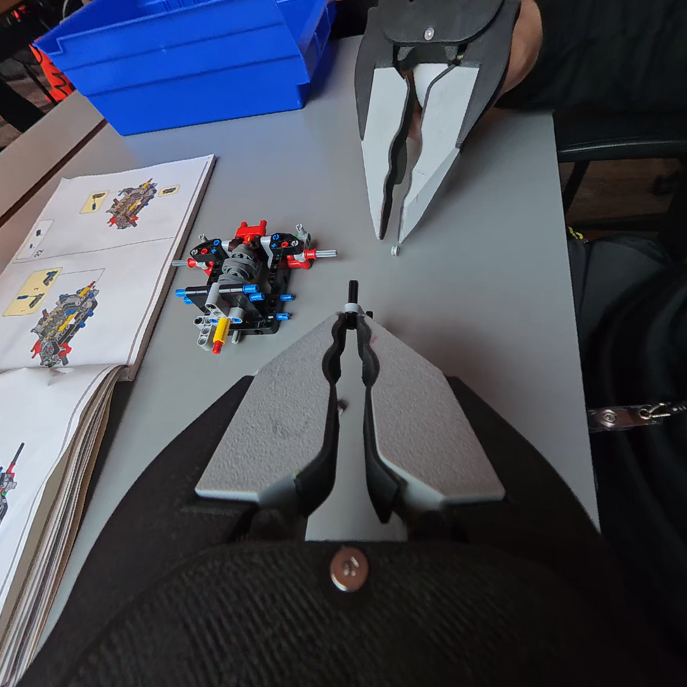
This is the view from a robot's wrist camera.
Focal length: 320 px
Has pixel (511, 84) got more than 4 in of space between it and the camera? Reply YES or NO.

YES

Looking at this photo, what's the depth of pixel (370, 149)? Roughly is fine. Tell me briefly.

Pixel (370, 149) has a depth from the camera of 0.21 m.

